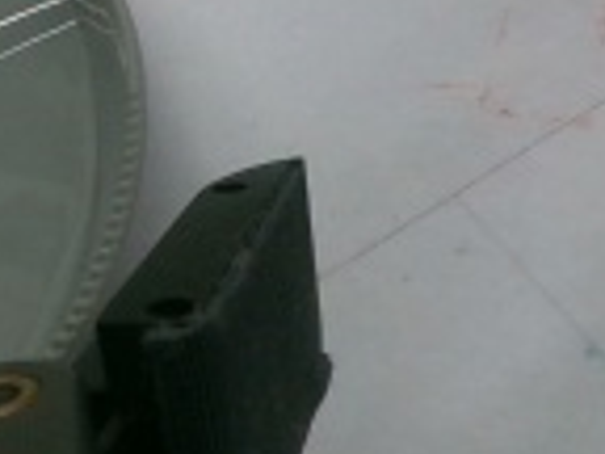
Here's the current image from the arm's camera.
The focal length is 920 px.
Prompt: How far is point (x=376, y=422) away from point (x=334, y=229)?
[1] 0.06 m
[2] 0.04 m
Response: [2] 0.04 m

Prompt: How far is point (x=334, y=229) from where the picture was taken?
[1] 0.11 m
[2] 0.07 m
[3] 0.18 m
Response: [3] 0.18 m

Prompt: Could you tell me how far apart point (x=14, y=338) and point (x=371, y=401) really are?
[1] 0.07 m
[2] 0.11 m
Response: [1] 0.07 m

